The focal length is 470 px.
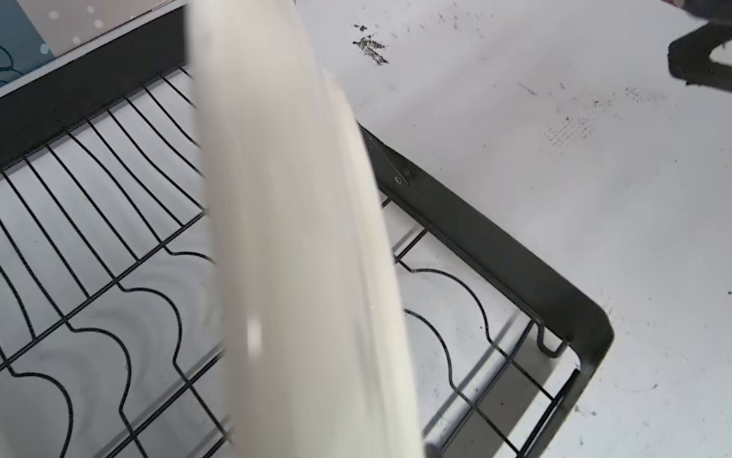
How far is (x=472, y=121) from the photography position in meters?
0.41

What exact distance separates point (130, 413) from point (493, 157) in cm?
30.7

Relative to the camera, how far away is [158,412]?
0.27 m

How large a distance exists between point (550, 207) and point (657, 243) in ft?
0.26

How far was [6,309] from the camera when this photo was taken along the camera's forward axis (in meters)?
0.31

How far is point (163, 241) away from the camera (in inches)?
13.18

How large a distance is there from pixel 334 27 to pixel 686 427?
0.44 metres

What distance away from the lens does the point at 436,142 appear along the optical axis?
40.4cm

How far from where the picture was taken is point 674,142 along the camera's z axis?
0.39 metres

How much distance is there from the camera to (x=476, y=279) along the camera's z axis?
0.33 meters

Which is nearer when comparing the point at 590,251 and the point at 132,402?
the point at 132,402

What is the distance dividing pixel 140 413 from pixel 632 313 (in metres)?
0.31

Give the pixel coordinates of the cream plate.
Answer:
[290, 222]

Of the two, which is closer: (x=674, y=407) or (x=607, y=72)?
(x=674, y=407)

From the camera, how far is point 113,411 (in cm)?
27.7

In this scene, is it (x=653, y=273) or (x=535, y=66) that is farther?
(x=535, y=66)

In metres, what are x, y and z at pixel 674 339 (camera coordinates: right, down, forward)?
(0.204, 0.067, 0.311)

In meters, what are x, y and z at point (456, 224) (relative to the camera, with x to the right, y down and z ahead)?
(0.060, -0.004, 0.308)
